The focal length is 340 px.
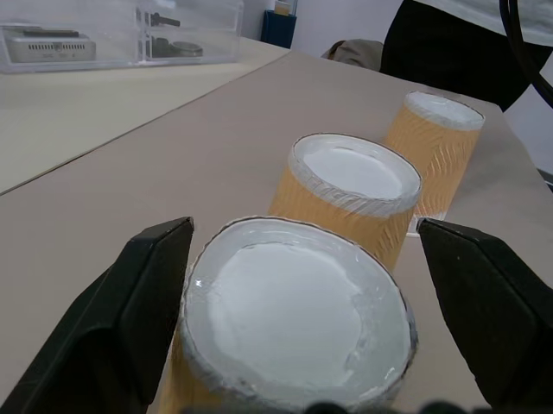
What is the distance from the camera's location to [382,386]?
0.211 feet

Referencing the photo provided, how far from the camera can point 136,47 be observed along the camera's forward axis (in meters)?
0.44

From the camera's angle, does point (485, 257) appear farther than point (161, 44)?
No

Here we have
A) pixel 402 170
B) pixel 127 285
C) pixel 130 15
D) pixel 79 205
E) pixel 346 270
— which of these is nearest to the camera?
pixel 127 285

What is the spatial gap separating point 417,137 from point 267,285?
0.17 metres

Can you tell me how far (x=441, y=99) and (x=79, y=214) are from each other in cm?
24.3

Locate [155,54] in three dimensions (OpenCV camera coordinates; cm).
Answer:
(-16.1, -20.9, 45.9)

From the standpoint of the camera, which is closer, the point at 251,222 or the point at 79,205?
the point at 251,222

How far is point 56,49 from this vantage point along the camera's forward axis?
381 millimetres

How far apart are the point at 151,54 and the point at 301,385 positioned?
49.0 cm

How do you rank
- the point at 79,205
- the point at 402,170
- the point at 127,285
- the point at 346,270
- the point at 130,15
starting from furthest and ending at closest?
the point at 130,15 → the point at 79,205 → the point at 402,170 → the point at 346,270 → the point at 127,285

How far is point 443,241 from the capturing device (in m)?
0.09

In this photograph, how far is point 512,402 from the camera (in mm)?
64

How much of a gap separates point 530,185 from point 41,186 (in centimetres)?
43.6

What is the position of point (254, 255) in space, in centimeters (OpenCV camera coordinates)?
(-0.5, 1.3, 9.0)

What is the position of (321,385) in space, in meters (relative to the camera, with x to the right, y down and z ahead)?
(0.009, 0.034, 0.064)

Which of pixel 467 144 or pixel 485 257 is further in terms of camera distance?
pixel 467 144

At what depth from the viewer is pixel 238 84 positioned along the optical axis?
0.45 meters

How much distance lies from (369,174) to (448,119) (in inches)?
4.02

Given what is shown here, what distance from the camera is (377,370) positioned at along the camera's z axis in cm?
6.7

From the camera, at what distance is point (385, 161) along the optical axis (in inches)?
5.72

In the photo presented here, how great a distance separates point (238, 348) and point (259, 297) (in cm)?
1.4

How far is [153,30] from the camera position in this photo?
44.2 centimetres
